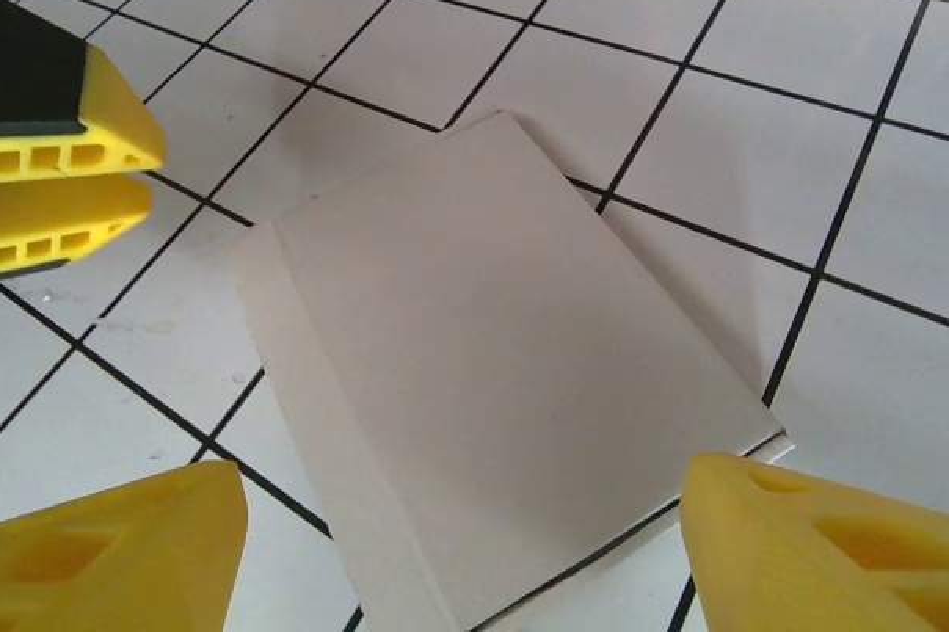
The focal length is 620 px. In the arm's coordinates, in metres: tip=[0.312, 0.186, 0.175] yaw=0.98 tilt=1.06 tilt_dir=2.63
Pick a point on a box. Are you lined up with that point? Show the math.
Box: pixel (510, 367)
Going straight down, the gripper lands at: (518, 593)
Offset right in the picture: about 0.003 m
Offset up in the picture: about 0.086 m
Picture right, in the arm's axes = (cos(yaw), sin(yaw)) = (cos(0.98), sin(0.98)) = (0.557, 0.830)
Picture up, in the arm's axes = (-sin(yaw), cos(yaw)) = (-0.830, 0.557)
Move = offset right * picture right + offset up * picture up = 0.003 * (0.557, 0.830) + 0.086 * (-0.830, 0.557) = (-0.070, 0.050) m
Target = tip + move = (0.312, 0.186) + (-0.070, 0.050) = (0.242, 0.236) m
Length of the move = sqrt((-0.070)^2 + 0.050^2) = 0.086 m
Lined up (within 0.02 m)? 0.086 >= 0.02, so no
